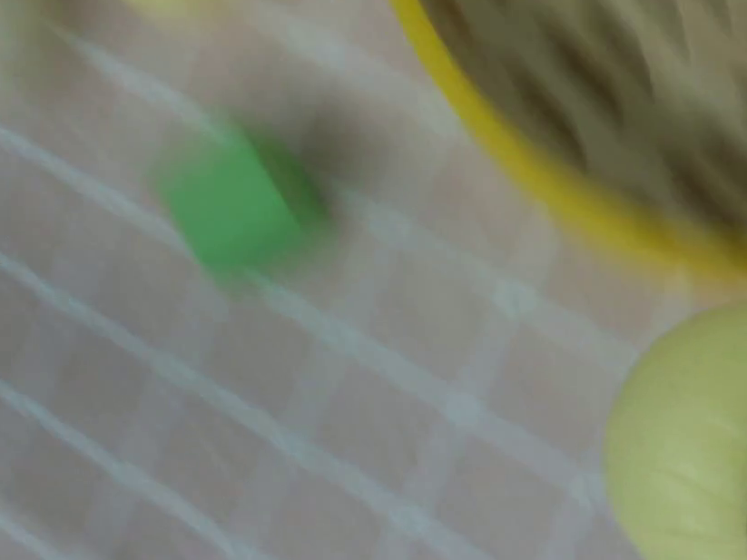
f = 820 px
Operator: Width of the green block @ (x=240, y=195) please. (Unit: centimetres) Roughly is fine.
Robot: 4 centimetres.
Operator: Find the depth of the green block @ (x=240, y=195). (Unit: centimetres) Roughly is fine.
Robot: 25 centimetres.
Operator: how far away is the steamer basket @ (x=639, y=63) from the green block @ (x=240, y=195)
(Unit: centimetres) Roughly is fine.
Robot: 12 centimetres.
